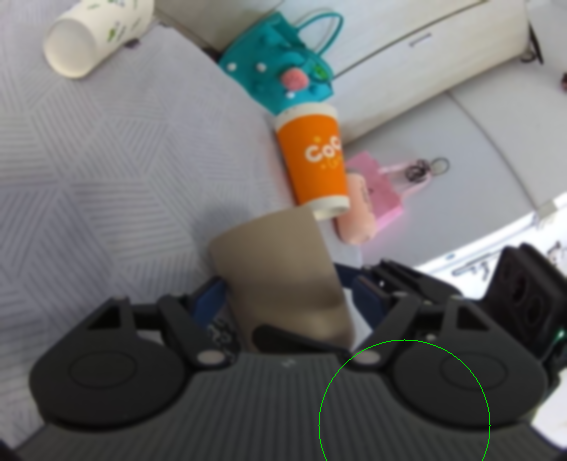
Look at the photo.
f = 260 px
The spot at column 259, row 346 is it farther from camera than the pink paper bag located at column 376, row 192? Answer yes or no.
No
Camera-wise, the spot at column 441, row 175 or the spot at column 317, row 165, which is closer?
spot at column 317, row 165
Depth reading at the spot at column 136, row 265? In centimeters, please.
13.4
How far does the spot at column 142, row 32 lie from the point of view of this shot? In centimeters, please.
19.8
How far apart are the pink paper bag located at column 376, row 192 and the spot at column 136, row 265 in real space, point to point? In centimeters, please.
90.2
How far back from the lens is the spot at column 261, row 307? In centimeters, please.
13.7
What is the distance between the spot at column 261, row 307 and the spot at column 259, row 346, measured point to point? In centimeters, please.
2.4
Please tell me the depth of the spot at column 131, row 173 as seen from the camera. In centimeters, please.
15.3
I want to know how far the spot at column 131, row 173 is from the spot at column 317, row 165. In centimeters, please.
20.6
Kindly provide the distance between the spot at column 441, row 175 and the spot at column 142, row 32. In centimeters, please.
98.3
